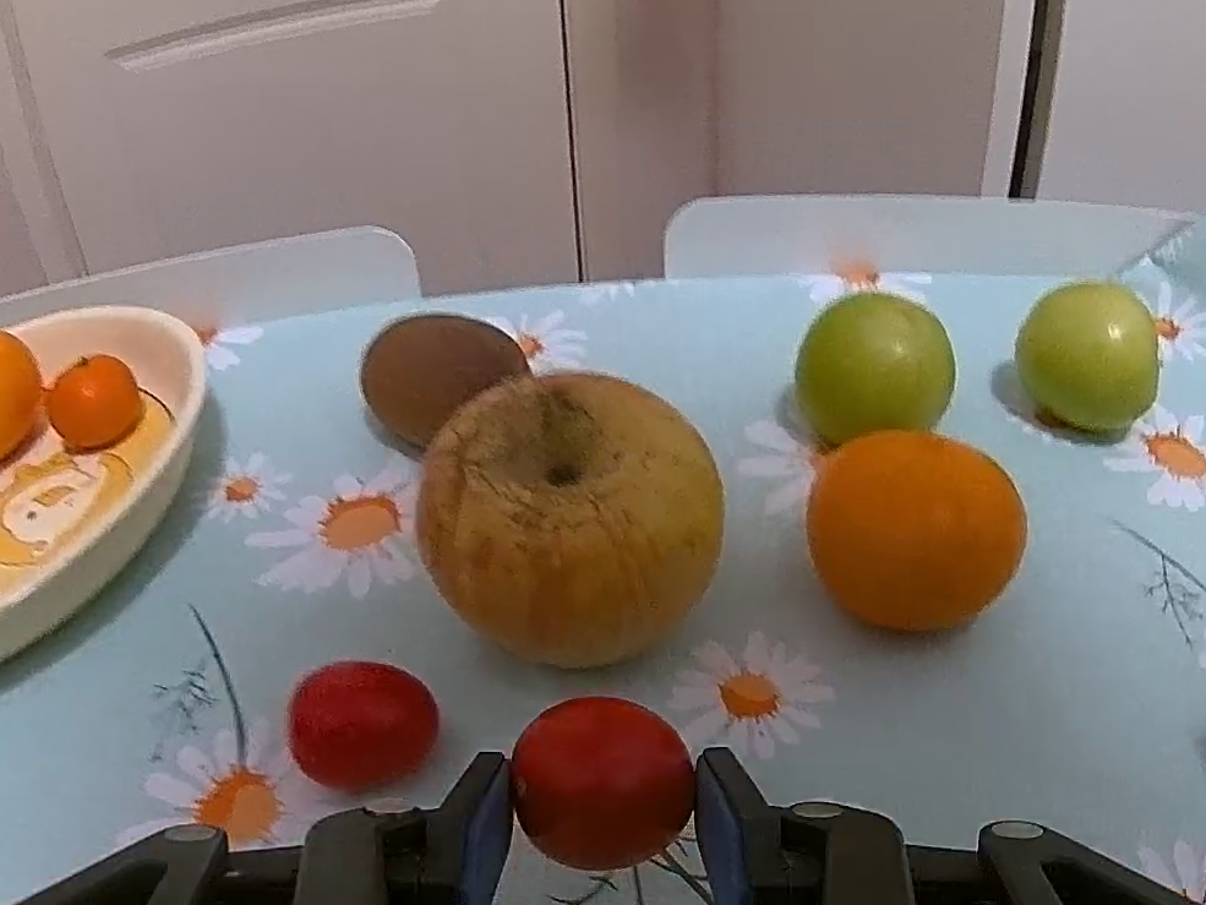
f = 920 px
**Question:** If a push sent the small red fruit at x=363, y=726 sliding toward the yellow-brown apple at x=573, y=506, which direction would it head from the camera's viewpoint, right or left?
**Answer:** right

**Question:** A curtain is lowered over the photo from its top edge. Which of the small red fruit at x=363, y=726 or the yellow-brown apple at x=573, y=506 gets covered first?
**Answer:** the yellow-brown apple

**Question:** Held up as a printed transparency and seen from its reverse side, which side of the small red fruit at x=363, y=726 would the yellow-brown apple at x=573, y=506 be on, left or right?
**Answer:** left

